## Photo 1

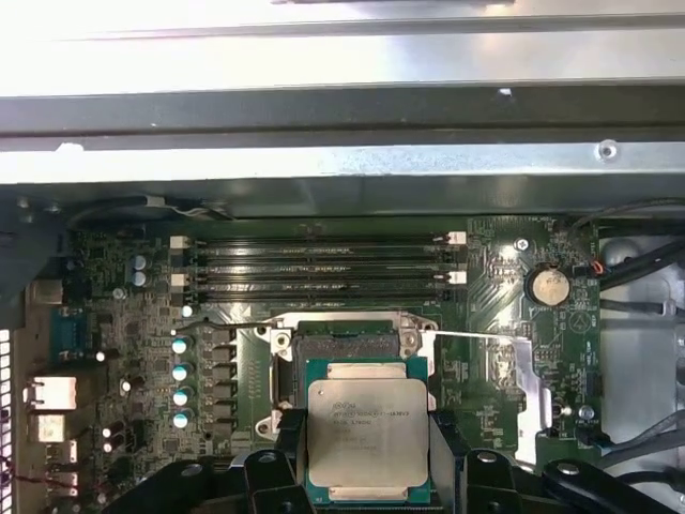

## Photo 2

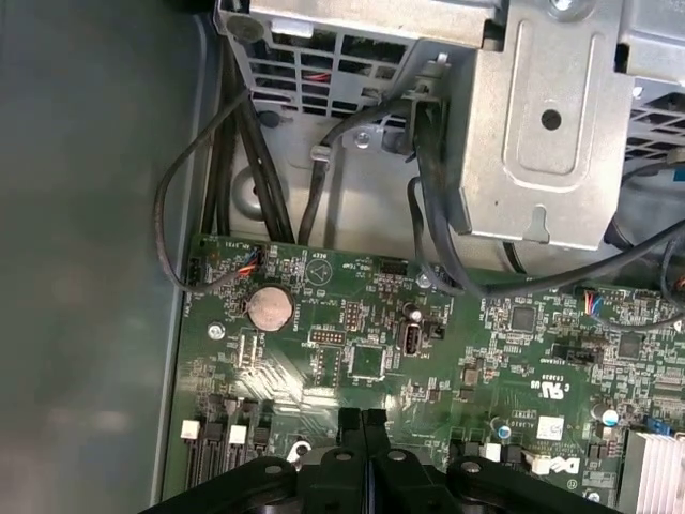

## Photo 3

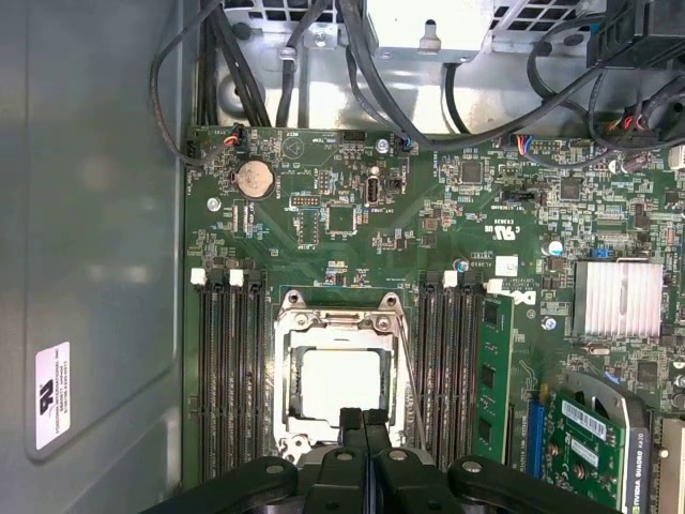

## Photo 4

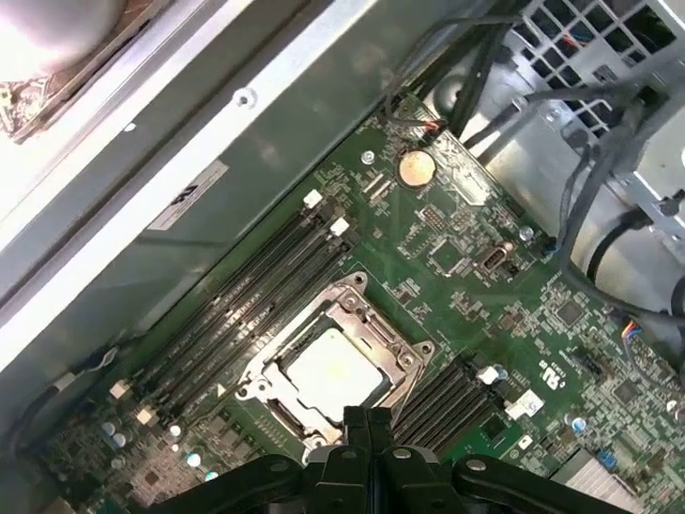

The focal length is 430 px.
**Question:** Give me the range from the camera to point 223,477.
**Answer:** 0.099 metres

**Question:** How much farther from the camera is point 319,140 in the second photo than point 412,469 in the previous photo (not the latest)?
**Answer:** 0.108 metres

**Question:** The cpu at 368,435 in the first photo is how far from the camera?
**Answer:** 0.150 metres

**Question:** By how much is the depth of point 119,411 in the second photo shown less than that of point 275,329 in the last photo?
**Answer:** 0.100 metres

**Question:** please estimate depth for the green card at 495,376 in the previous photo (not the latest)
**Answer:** 0.223 metres

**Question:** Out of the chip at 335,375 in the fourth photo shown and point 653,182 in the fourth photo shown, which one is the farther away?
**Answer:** the chip at 335,375 in the fourth photo shown

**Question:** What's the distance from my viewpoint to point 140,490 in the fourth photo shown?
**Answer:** 0.247 metres

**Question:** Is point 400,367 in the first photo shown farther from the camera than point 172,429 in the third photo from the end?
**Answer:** no

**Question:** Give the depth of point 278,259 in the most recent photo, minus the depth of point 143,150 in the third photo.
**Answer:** 0.048 metres

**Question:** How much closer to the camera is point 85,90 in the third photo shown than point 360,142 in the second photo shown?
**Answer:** 0.066 metres

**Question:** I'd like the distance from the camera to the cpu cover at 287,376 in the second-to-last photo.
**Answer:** 0.240 metres

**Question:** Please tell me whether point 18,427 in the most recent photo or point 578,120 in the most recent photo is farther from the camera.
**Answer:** point 578,120 in the most recent photo

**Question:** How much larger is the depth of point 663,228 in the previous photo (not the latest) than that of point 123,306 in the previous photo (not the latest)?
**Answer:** 0.068 metres

